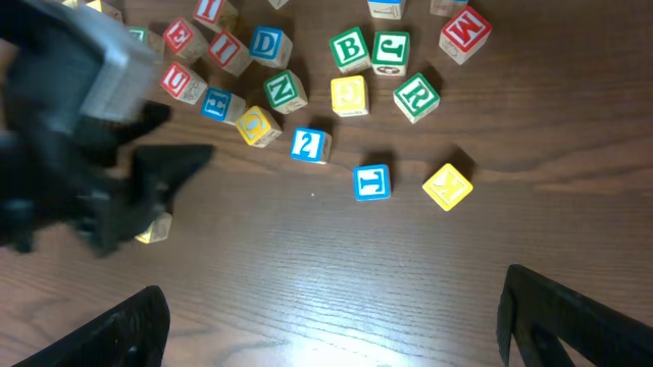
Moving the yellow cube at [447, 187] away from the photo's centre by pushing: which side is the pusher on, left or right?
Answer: Left.
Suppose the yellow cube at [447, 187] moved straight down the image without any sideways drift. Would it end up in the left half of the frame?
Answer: No.
